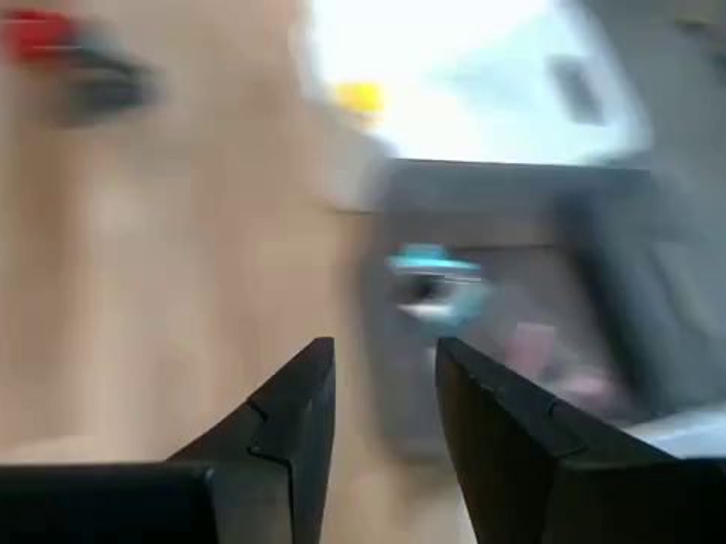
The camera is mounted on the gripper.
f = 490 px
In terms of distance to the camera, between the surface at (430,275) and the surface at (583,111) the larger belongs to the surface at (583,111).
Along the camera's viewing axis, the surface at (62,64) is 0.277 m out.
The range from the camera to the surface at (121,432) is 0.212 m.
